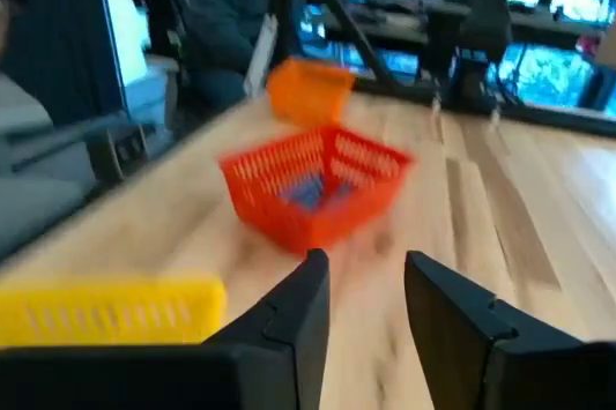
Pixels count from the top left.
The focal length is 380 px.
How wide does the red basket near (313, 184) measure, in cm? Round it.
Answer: Roughly 17 centimetres
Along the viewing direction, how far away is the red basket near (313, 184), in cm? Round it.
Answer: Roughly 39 centimetres
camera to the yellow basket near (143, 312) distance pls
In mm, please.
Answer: Roughly 191 millimetres
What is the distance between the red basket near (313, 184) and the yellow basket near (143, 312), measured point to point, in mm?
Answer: Roughly 225 millimetres
